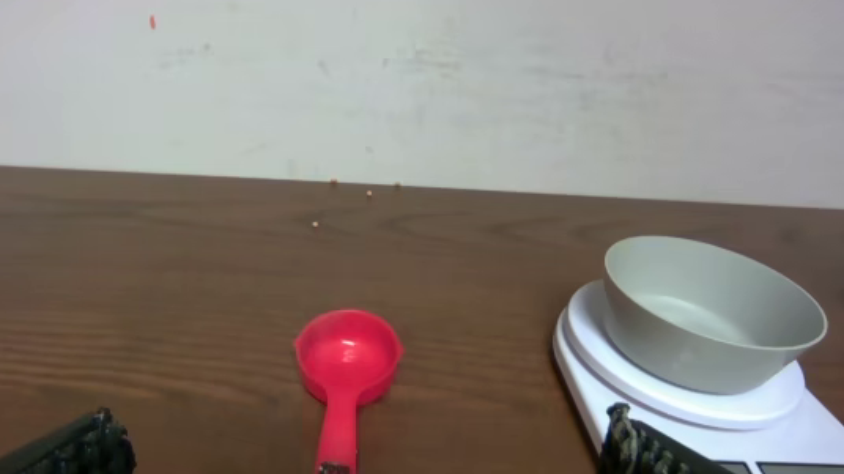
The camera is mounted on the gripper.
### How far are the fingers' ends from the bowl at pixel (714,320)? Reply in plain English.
Straight-line range from the fingertips to the bowl at pixel (714,320): 343 millimetres.

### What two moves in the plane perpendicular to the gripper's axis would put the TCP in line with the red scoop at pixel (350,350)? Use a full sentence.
Aligning the claw with the red scoop at pixel (350,350) in gripper coordinates takes 12 millimetres to the left and 124 millimetres down.

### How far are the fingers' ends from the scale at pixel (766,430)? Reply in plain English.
Straight-line range from the fingertips to the scale at pixel (766,430): 308 millimetres.

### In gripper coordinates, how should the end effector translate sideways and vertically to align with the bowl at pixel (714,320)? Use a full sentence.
The in-plane displacement from the gripper axis to the bowl at pixel (714,320) amounts to 234 millimetres to the right and 112 millimetres down.

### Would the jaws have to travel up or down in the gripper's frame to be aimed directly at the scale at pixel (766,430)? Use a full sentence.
In gripper coordinates, pointing straight at the scale at pixel (766,430) requires the gripper to move down.

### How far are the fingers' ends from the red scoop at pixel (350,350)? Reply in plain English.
Straight-line range from the fingertips to the red scoop at pixel (350,350): 240 millimetres.

